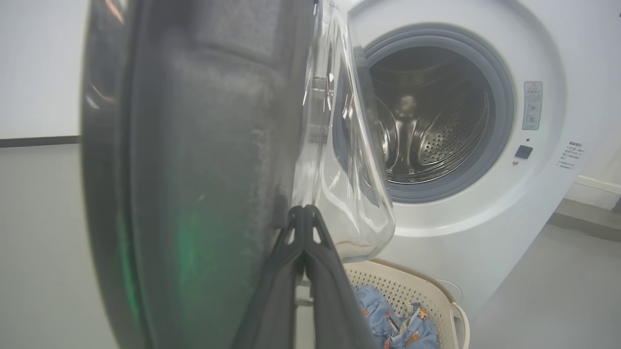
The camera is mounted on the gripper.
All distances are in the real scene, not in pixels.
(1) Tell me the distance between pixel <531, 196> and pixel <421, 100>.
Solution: Approximately 385mm
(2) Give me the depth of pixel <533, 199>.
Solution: Approximately 409mm
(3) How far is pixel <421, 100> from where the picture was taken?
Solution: Approximately 695mm
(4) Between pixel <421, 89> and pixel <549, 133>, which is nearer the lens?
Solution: Pixel <549, 133>
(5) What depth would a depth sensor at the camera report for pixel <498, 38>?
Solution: Approximately 352mm
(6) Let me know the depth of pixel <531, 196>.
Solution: Approximately 409mm
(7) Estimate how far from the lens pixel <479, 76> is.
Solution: Approximately 384mm
